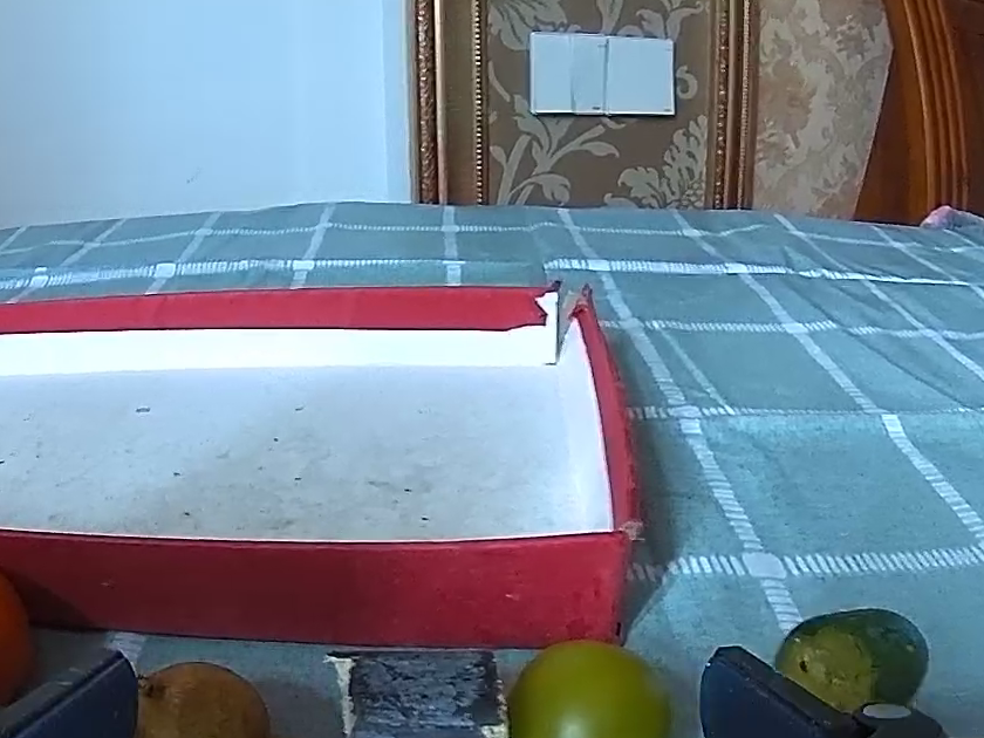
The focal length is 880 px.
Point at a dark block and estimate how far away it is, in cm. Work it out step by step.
Position in the image: (430, 730)
Endpoints: (345, 737), (507, 732)
Size in pixels = sqrt((507 - 345)**2 + (737 - 732)**2) = 162 px
Physical size ~ 3.0 cm
Depth = focal length * physical size / size in pixels = 880 * 3.0 / 162 = 16.3 cm
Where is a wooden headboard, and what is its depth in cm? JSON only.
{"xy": [981, 80], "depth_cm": 93.0}
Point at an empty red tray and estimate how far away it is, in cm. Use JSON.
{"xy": [149, 578], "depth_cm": 20.8}
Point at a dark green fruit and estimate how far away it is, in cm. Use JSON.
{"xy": [852, 660], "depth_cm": 17.4}
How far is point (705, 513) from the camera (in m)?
0.271
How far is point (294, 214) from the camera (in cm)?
64.7
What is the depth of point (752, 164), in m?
1.007
